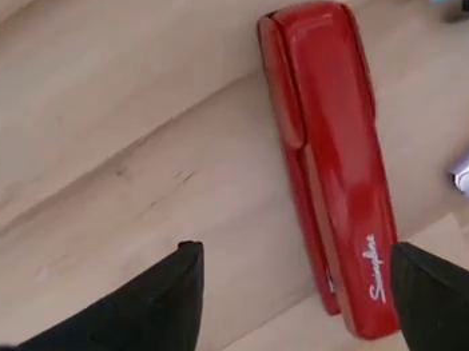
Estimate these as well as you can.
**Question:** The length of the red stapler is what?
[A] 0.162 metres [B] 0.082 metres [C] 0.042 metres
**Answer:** [A] 0.162 metres

